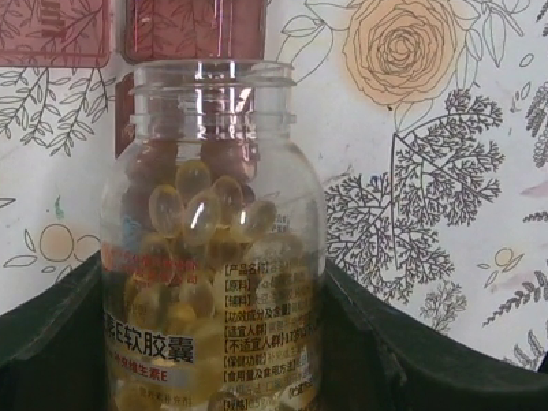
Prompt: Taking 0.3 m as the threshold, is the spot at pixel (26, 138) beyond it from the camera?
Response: No

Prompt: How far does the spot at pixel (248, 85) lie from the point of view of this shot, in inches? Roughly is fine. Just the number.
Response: 4

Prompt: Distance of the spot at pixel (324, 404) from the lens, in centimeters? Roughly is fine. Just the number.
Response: 12

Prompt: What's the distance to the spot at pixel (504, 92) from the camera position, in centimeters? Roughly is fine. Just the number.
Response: 19

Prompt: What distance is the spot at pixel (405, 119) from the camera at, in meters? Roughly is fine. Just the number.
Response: 0.18

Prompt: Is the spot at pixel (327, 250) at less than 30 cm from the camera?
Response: Yes

